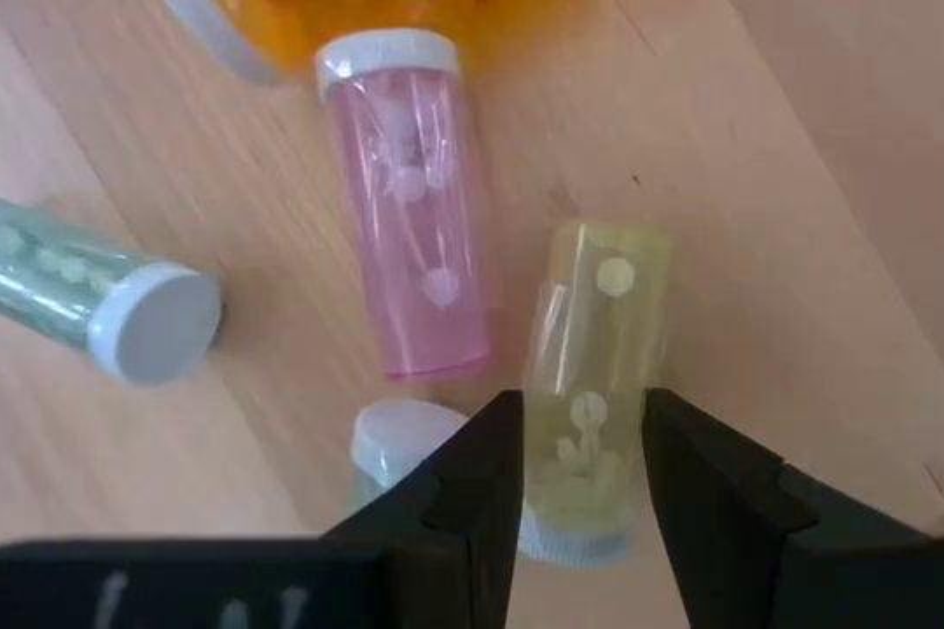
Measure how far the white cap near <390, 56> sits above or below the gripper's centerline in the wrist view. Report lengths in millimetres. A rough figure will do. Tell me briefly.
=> 63 mm up in the wrist view.
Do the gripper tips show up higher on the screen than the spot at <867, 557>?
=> Yes.
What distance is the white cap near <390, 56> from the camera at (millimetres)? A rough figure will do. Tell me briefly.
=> Approximately 97 mm.
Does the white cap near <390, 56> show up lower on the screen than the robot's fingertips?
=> No.
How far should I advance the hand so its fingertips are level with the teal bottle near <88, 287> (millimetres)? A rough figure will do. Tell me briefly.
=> The teal bottle near <88, 287>: 10 mm.
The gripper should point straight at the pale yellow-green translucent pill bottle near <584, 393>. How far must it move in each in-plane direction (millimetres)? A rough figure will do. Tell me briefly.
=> Shift 2 mm left and 4 mm up.
